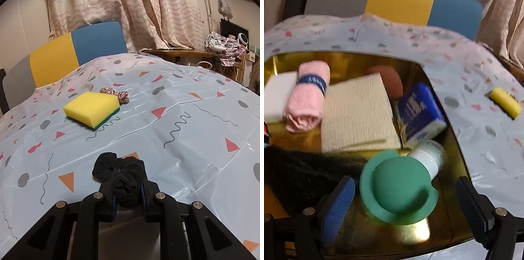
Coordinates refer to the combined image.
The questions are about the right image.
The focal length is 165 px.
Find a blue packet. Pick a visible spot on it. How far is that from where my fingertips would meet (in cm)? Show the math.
Where the fingertips would meet: at (403, 176), depth ≈ 13.1 cm
Blue packet: at (421, 114), depth ≈ 18.4 cm
Ahead = object depth − fingertip depth = 18.4 − 13.1 = 5.3 cm
Right of the fingertips ≈ 1.9 cm
Down from the fingertips ≈ -5.5 cm
Straight-line distance = √(ahead² + right² + down²) = √(5.3² + 1.9² + (-5.5)²) = 7.9 cm
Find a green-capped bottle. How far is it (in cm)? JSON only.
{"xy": [399, 184], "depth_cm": 13.3}
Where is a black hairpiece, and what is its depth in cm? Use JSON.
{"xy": [309, 173], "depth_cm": 12.0}
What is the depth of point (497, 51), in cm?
101.0
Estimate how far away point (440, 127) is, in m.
0.18
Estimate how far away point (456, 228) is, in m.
0.14
